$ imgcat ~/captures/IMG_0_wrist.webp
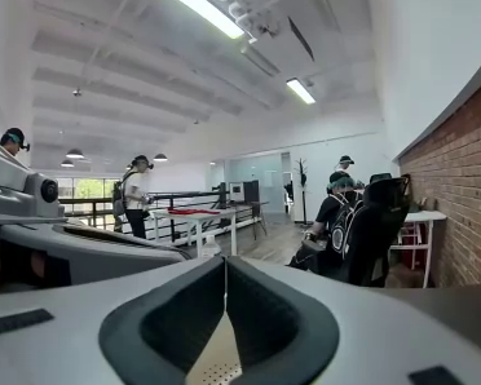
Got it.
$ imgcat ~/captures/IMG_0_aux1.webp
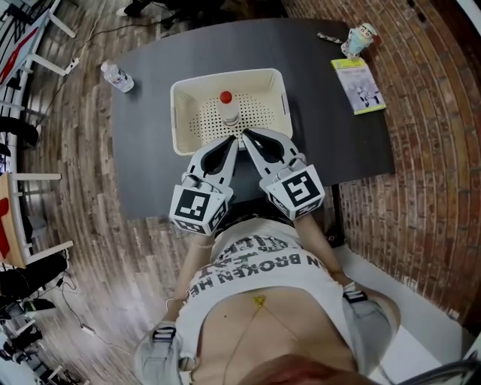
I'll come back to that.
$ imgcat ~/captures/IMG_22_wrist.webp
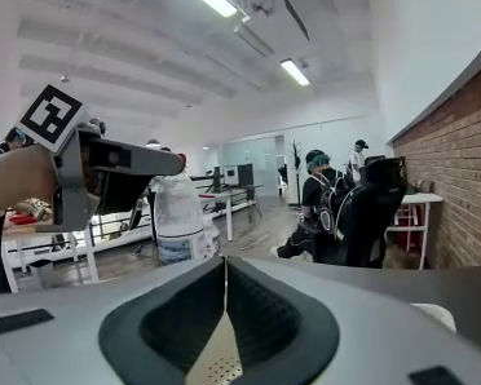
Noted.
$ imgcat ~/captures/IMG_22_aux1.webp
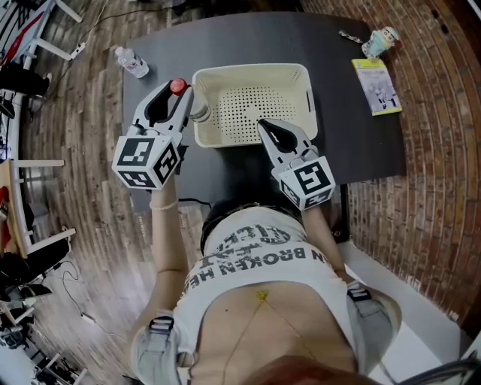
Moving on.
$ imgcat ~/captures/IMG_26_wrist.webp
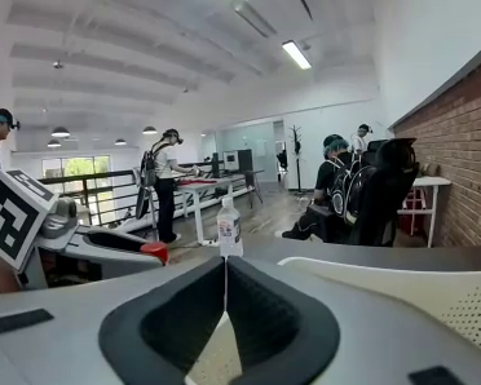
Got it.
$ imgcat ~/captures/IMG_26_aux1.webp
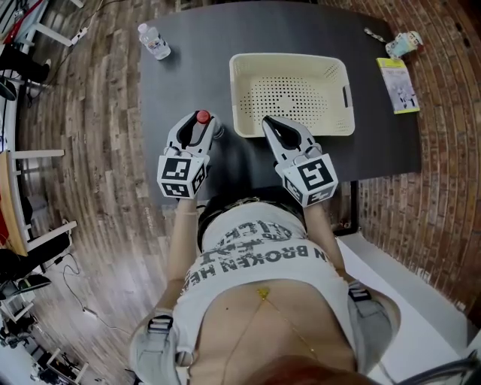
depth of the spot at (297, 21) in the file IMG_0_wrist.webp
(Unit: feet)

6.6

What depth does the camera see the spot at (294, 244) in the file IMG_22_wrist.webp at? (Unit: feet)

6.1

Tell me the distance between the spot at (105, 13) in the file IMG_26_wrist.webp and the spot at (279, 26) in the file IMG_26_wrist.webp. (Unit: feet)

9.0

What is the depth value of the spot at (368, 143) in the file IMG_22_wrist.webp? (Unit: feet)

12.9

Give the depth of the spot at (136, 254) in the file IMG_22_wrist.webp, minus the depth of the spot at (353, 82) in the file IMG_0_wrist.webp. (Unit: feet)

-2.1

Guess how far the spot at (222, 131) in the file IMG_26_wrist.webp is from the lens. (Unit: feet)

17.9

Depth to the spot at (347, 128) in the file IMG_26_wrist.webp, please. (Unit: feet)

13.3

